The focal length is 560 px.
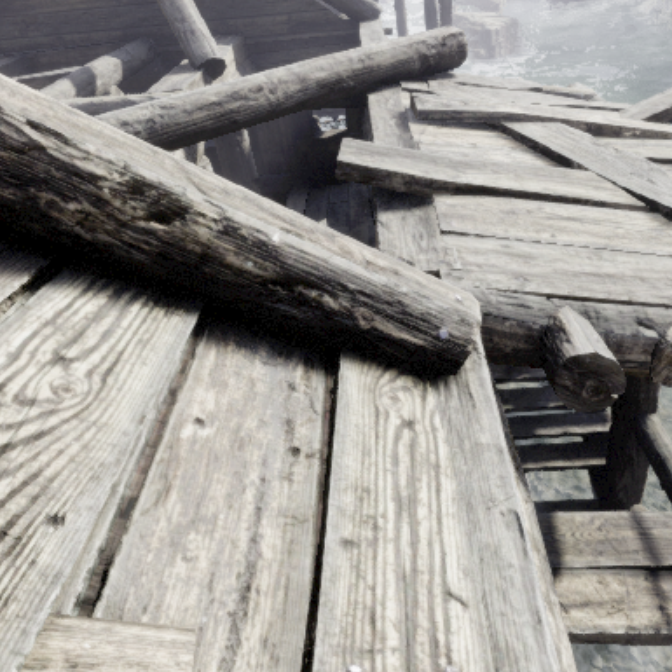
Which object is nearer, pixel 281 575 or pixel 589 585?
pixel 281 575

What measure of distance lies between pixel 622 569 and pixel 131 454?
4.43 meters

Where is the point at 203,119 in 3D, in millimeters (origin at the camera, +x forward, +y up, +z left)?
(4574, 1831, 1101)

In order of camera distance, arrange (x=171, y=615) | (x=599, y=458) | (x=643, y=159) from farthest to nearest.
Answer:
1. (x=599, y=458)
2. (x=643, y=159)
3. (x=171, y=615)

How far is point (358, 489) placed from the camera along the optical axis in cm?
152

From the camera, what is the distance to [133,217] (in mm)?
1696

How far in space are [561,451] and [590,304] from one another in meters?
5.35

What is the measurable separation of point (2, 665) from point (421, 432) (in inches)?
46.7

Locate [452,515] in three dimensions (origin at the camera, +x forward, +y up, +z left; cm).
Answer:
(160, -49, -33)

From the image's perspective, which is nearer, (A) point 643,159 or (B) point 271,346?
(B) point 271,346

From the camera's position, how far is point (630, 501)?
6595 mm

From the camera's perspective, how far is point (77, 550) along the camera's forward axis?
3.53 ft

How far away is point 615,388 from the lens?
2.33 meters

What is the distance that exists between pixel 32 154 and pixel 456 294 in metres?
1.45

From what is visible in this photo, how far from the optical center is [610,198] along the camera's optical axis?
3290 millimetres

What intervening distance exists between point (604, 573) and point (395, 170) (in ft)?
11.7

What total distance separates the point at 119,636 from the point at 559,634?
1354 mm

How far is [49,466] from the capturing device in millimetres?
1181

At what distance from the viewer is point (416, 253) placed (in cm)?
274

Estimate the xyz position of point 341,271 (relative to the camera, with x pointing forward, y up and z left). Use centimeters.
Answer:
(189, 23, -2)

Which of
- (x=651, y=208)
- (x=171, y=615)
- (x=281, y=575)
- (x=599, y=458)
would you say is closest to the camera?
(x=171, y=615)

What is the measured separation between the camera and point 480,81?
5768mm

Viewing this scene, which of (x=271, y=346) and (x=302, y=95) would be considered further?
(x=302, y=95)
